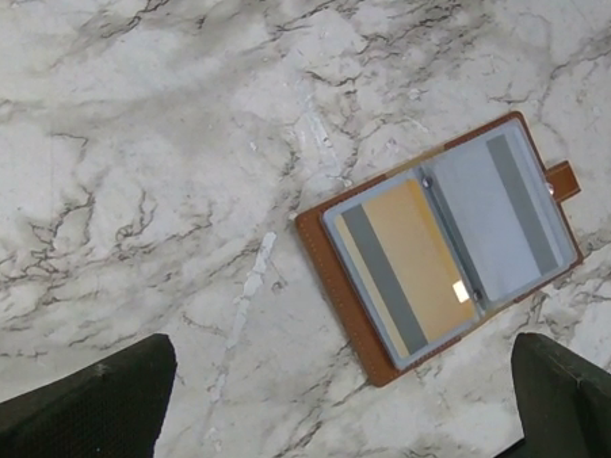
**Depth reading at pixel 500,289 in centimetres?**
32.9 centimetres.

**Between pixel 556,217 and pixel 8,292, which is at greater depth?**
Pixel 556,217.

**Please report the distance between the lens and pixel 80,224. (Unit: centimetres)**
29.2 centimetres.

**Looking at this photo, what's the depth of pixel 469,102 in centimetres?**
34.8 centimetres.

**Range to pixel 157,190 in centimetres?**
30.1 centimetres.

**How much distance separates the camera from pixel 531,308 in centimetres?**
34.6 centimetres.

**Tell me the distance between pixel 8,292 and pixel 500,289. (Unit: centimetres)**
25.2 centimetres.

